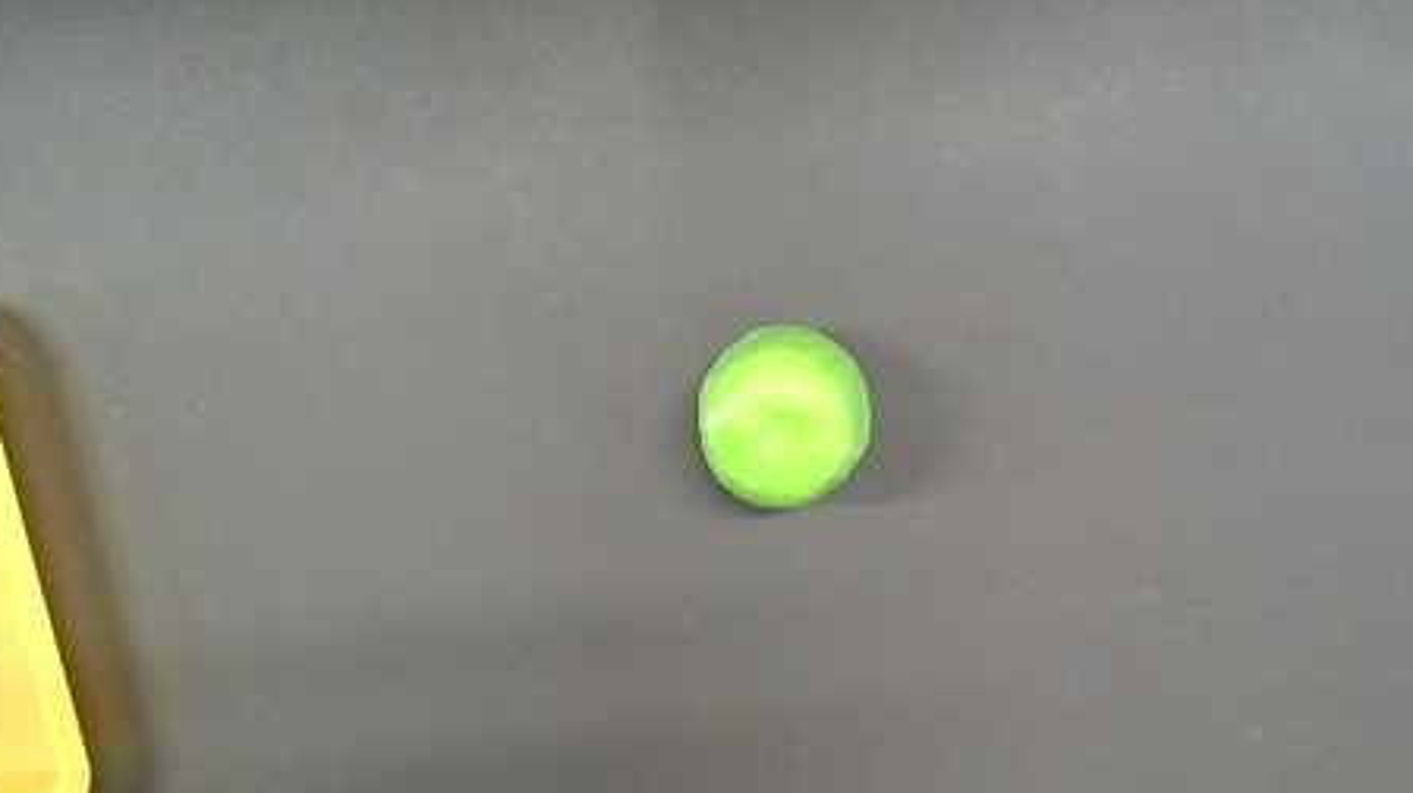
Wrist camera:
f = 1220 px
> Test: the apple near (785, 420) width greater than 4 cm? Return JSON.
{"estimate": true}
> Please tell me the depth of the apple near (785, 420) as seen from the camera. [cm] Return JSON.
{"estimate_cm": 48.0}
